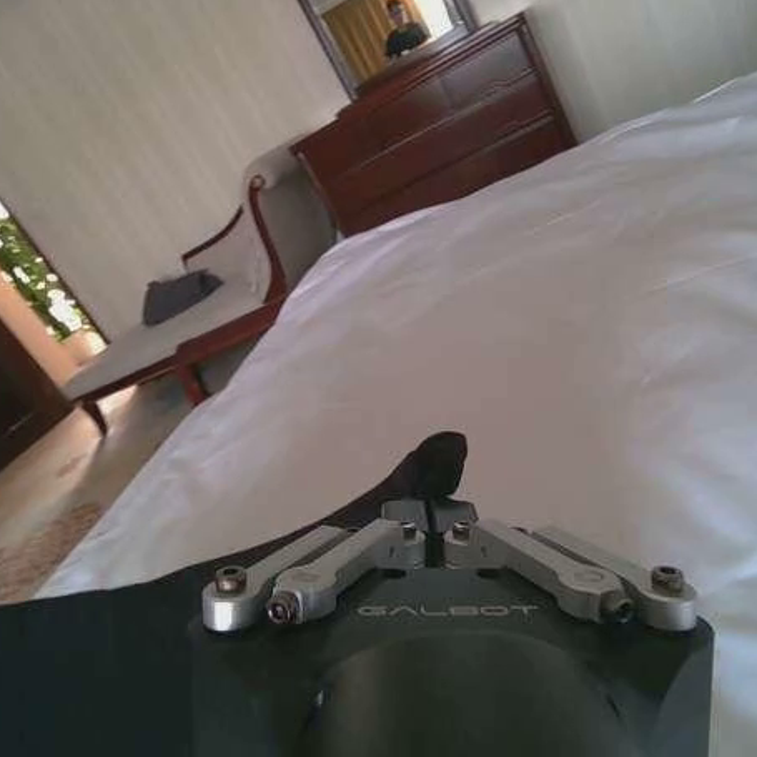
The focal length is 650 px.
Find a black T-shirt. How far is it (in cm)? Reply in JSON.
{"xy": [406, 37], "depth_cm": 301.3}
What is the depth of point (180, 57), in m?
3.319
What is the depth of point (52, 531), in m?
2.884
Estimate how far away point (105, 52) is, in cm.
338.8
